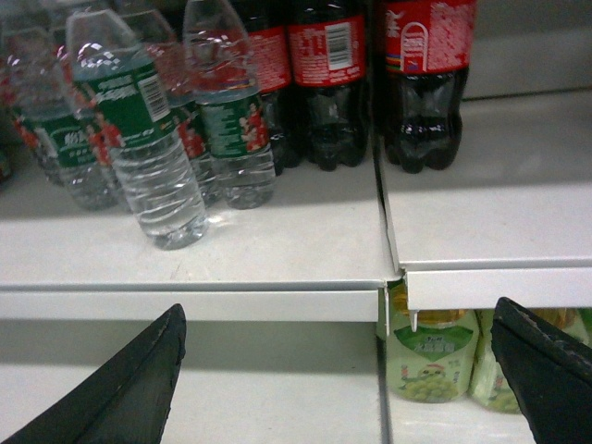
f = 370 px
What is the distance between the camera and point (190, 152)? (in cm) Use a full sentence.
In camera coordinates, point (190, 152) has a depth of 36.7 cm.
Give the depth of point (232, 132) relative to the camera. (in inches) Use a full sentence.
Along the camera's viewing axis, point (232, 132) is 13.5 in out.
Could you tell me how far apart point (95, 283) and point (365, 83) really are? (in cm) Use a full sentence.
distance from point (95, 283) to point (365, 83) is roughly 33.3 cm
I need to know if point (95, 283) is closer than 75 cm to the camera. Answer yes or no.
Yes
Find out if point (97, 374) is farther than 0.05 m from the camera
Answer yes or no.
Yes
